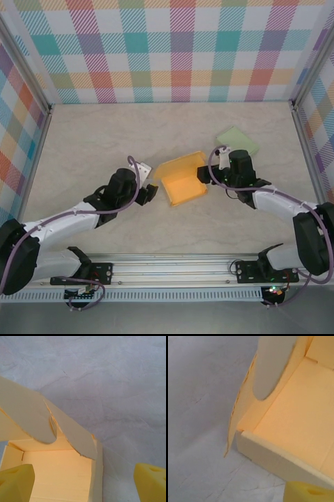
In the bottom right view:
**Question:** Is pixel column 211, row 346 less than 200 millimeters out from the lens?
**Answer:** no

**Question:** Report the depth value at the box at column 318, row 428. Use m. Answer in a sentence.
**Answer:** Seen from the camera, the box at column 318, row 428 lies at a depth of 0.230 meters.

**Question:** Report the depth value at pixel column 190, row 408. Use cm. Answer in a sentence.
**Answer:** Along the camera's viewing axis, pixel column 190, row 408 is 22.6 centimeters out.

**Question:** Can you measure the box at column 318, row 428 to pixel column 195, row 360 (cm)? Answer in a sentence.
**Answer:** Going straight from the box at column 318, row 428 to pixel column 195, row 360 covers 16.0 centimeters.

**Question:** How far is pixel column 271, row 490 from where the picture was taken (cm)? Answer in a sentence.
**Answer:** The camera is separated from pixel column 271, row 490 by 19.8 centimeters.

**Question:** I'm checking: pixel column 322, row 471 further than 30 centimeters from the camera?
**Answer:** no

